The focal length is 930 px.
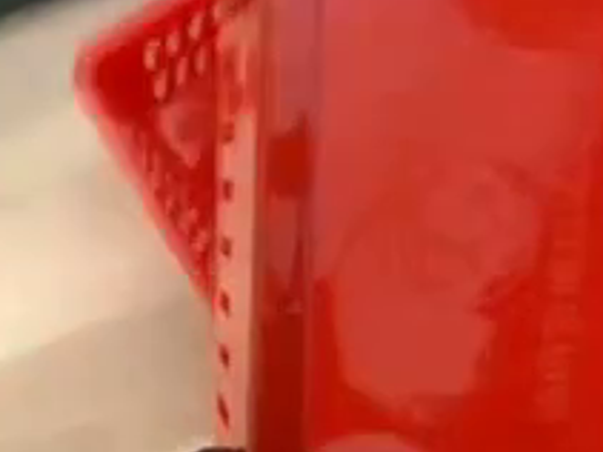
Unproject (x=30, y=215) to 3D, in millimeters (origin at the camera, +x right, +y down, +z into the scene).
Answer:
(-84, -3, 280)

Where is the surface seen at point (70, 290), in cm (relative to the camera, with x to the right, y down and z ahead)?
(-7.3, 2.0, 28.3)

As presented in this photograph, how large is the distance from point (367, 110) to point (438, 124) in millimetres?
14

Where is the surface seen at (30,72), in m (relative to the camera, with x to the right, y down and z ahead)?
(-0.083, -0.046, 0.279)

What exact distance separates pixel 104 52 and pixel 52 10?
7.0 cm

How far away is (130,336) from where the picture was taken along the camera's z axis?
0.287 metres

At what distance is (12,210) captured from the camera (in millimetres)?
279

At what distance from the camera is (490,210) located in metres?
0.172

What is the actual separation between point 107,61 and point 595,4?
0.106m

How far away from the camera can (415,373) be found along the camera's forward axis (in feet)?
0.553

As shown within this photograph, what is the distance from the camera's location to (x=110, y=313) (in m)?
0.285

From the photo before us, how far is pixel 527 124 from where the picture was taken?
0.174 metres

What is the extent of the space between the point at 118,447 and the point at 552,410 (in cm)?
15.4

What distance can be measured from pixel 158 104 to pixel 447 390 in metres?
0.111

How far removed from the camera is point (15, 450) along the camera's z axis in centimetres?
28.2

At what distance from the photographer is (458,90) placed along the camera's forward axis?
169mm

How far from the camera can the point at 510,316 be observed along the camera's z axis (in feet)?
0.574
